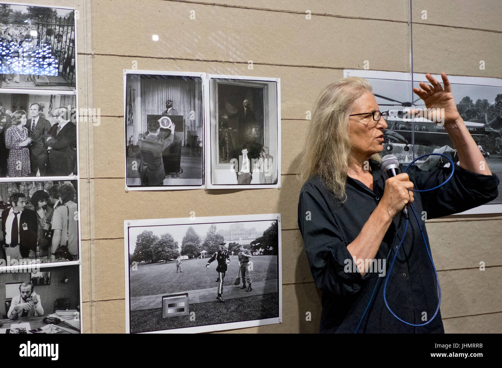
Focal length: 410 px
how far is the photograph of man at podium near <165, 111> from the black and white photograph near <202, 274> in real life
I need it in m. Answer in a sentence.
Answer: The distance from the black and white photograph near <202, 274> to the photograph of man at podium near <165, 111> is 0.49 m.
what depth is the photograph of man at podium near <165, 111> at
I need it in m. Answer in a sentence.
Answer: From the lens, the photograph of man at podium near <165, 111> is about 1.18 m away.
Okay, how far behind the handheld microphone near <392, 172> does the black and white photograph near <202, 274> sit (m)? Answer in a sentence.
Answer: Relative to the handheld microphone near <392, 172>, the black and white photograph near <202, 274> is further back by 0.18 m.
